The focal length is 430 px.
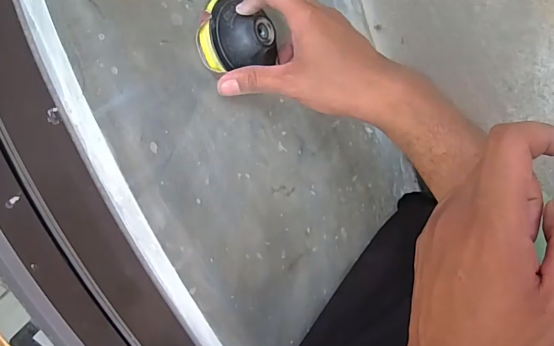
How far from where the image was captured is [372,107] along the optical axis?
0.295m

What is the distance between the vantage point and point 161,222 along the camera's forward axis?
296 millimetres

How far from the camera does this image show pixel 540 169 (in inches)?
21.84

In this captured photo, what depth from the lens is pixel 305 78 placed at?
12.43 inches

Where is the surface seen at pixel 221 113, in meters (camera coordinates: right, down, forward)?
(-0.047, -0.050, 0.354)

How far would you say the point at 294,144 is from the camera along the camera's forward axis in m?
0.440

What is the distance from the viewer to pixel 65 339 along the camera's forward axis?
0.272 metres

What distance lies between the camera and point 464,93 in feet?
1.884

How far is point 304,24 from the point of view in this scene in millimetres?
306

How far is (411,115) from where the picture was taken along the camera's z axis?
0.283 meters
